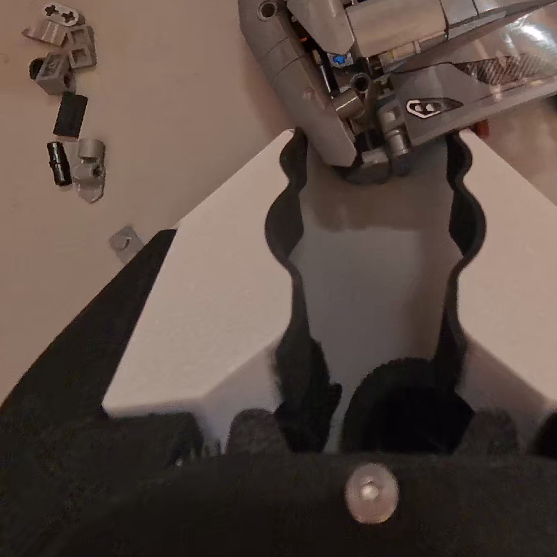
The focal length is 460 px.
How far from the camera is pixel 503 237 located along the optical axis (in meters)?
0.084

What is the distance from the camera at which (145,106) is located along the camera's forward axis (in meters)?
0.178

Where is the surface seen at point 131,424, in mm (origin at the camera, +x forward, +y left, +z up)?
(70, 18, -17)

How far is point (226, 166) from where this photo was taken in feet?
0.564

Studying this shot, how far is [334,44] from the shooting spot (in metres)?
0.110

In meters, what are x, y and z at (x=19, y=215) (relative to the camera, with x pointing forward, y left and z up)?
(0.190, 0.091, 0.027)

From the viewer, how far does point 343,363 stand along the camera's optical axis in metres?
0.164

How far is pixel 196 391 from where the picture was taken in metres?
0.072

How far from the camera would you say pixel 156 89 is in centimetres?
17.7

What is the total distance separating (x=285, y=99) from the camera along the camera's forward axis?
0.133 m

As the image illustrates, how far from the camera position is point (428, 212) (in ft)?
0.507

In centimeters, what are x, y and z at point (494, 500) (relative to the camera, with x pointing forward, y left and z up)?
(5.2, -2.3, -2.3)
